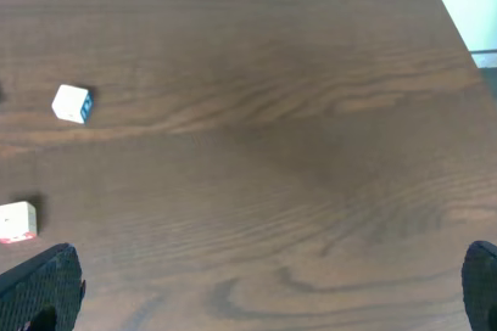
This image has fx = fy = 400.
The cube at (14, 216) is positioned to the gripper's left.
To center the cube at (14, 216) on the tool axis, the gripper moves 9.6 inches left and 6.4 inches down.
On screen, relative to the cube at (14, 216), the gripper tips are lower.
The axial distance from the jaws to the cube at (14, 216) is 9.3 inches.
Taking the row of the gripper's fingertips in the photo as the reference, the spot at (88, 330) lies below it.
